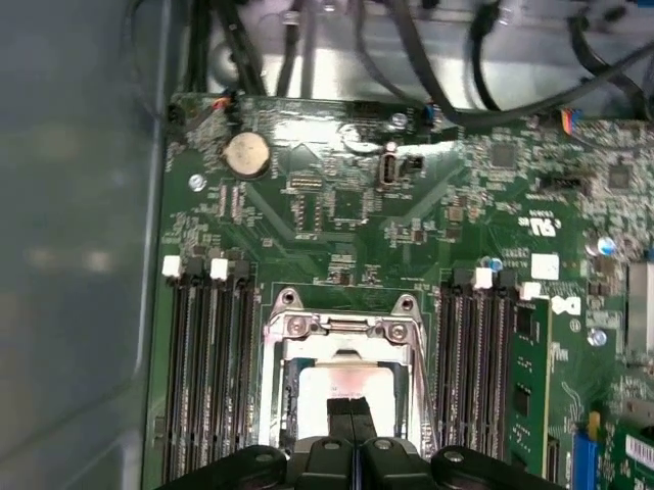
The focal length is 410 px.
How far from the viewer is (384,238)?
0.193 m

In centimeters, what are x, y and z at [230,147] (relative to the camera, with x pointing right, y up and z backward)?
(-4.4, 4.7, -18.8)

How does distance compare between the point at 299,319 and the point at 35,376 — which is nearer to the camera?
the point at 35,376

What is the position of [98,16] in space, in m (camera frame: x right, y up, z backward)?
(-0.077, 0.079, -0.137)

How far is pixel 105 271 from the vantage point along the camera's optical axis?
15.0 centimetres

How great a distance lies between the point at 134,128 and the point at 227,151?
4.0 cm

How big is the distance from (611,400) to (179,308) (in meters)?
0.209

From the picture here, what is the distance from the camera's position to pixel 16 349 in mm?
106

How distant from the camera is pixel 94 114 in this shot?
13.8 cm

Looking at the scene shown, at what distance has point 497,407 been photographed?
18.7 cm

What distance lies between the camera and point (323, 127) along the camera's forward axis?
195mm

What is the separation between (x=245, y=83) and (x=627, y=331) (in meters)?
0.224

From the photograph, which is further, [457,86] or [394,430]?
[457,86]

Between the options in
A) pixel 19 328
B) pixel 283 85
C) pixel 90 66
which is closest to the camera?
pixel 19 328

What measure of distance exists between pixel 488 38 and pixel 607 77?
0.061 metres

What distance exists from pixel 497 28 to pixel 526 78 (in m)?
0.030

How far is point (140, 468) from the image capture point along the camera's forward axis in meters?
0.186

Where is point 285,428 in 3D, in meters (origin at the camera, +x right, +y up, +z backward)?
(-0.018, -0.082, -0.185)

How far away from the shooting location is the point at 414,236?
193mm

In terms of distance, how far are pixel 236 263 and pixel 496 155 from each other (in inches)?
5.25

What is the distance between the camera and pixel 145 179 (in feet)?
0.589

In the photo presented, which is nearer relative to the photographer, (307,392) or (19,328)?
(19,328)

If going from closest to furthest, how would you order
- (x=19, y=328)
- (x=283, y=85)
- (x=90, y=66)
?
(x=19, y=328) < (x=90, y=66) < (x=283, y=85)
